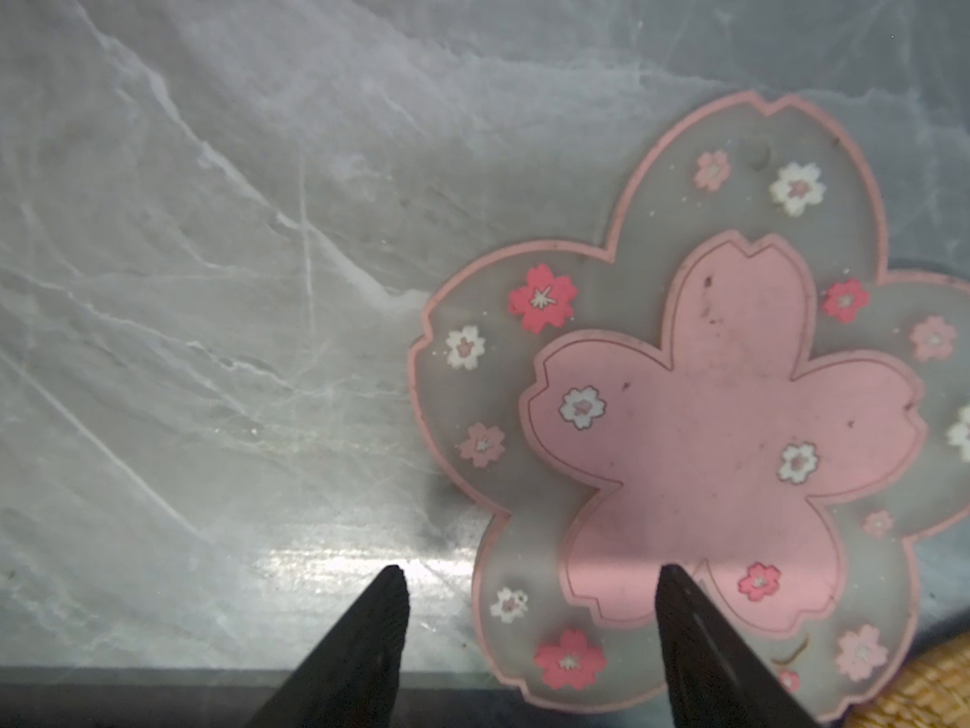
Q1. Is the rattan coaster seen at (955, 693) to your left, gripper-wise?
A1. No

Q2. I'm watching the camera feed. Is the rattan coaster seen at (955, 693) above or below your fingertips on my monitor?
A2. Below

